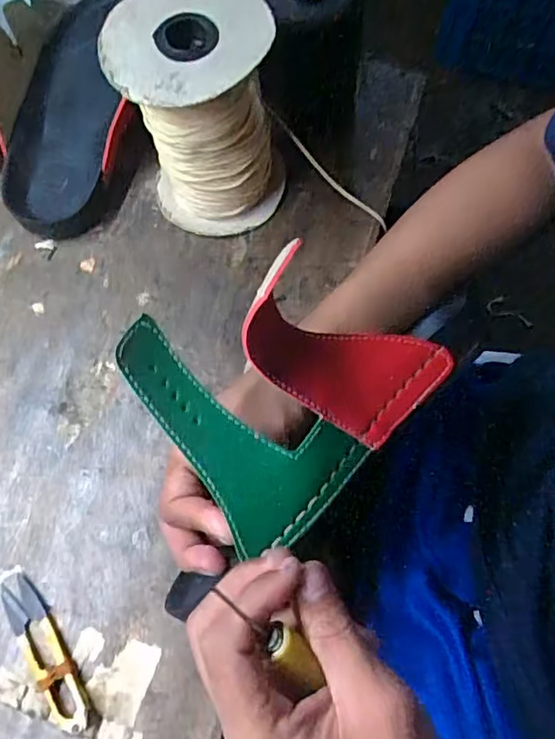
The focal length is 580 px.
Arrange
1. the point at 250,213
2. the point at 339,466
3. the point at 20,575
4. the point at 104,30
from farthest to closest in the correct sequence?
the point at 250,213
the point at 20,575
the point at 104,30
the point at 339,466

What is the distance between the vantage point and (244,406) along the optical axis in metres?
0.334

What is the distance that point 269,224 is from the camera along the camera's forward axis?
454 millimetres

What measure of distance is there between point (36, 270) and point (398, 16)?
323 mm

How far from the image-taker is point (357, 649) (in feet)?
0.764

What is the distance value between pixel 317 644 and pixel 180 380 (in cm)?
13.4

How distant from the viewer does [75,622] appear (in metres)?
0.373

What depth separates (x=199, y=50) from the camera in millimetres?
340

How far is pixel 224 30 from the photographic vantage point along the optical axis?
342 mm

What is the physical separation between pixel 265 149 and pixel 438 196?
0.410 feet

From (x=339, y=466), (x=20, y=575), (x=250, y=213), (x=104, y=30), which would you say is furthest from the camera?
(x=250, y=213)

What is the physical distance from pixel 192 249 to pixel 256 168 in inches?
3.23

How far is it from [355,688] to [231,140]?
1.057ft

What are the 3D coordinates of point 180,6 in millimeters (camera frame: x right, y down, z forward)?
(-58, -218, 348)

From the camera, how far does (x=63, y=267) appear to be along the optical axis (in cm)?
45.4

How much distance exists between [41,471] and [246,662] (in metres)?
0.245

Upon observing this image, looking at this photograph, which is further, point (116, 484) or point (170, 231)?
point (170, 231)

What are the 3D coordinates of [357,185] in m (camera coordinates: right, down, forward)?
(0.068, -0.157, 0.495)

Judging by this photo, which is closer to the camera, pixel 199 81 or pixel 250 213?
pixel 199 81

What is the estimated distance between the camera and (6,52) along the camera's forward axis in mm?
456

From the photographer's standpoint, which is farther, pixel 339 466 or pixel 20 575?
pixel 20 575

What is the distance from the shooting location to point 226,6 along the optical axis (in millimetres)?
348

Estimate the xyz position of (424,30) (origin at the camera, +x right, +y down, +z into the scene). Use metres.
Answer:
(0.103, -0.238, 0.407)
